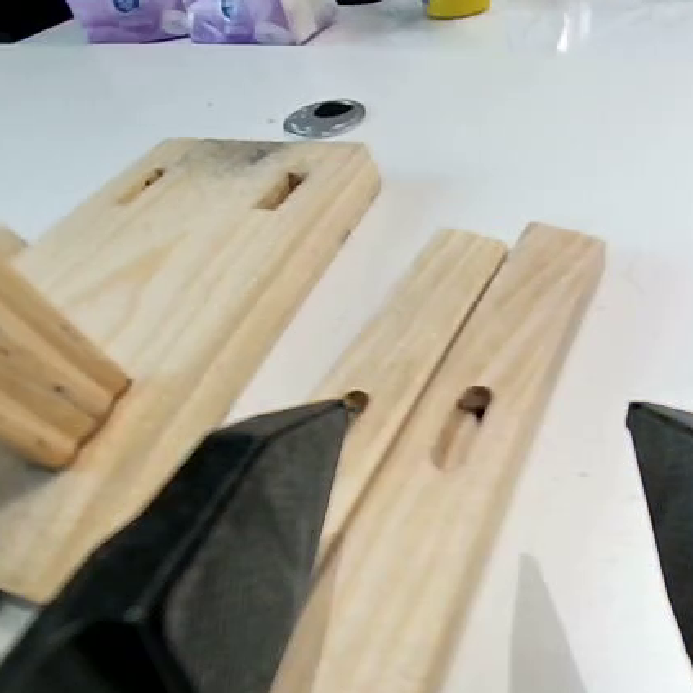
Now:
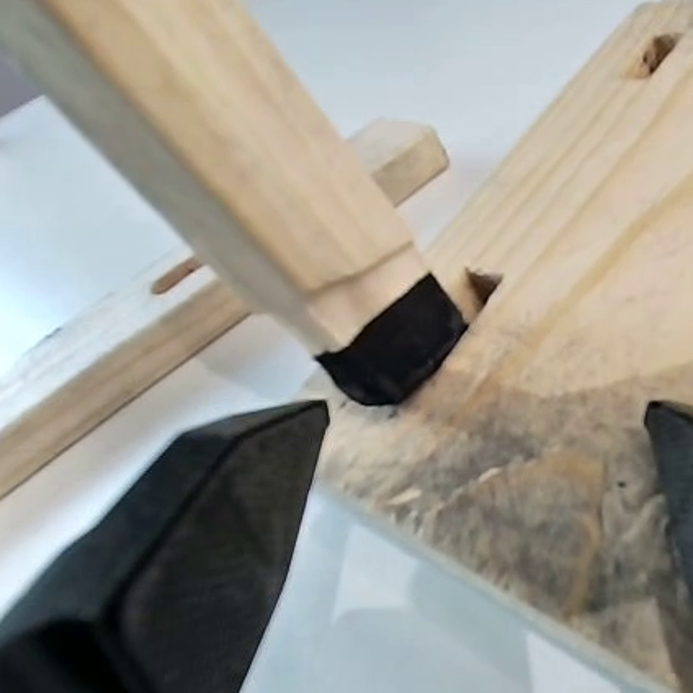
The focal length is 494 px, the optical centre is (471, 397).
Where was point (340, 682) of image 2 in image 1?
out of view
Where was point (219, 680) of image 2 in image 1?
on the gripper
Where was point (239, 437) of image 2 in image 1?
on the gripper
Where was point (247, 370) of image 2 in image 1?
out of view
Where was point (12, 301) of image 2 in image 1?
out of view
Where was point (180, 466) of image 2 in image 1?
on the gripper
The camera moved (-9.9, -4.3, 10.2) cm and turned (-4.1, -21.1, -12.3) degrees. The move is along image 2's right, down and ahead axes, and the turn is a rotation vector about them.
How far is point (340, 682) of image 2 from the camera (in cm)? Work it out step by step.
In image 1: out of view, so can't triangulate
Depth by eye ~ 10.5 cm
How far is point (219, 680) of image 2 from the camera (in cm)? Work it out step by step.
In image 1: it moves with the camera, so can't triangulate
Depth by eye ~ 6.4 cm
